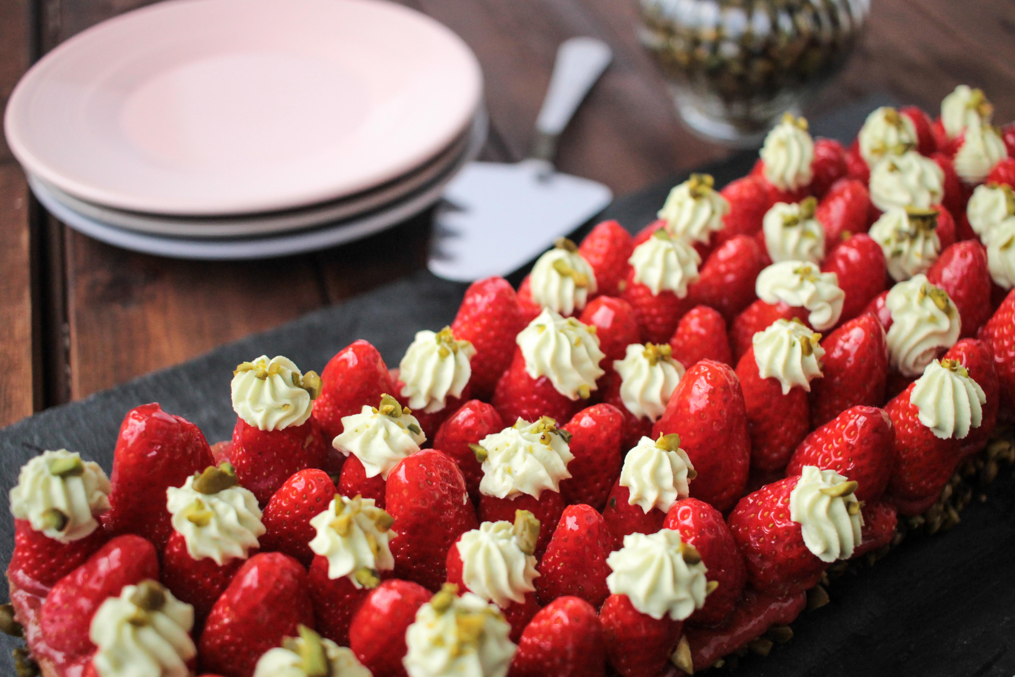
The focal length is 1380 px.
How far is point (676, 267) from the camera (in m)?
0.383
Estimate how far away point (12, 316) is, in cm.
43.3
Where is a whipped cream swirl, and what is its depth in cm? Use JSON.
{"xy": [659, 575], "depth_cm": 30.0}
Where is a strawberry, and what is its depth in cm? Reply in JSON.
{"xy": [152, 471], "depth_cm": 31.3}
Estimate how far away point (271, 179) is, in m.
0.448
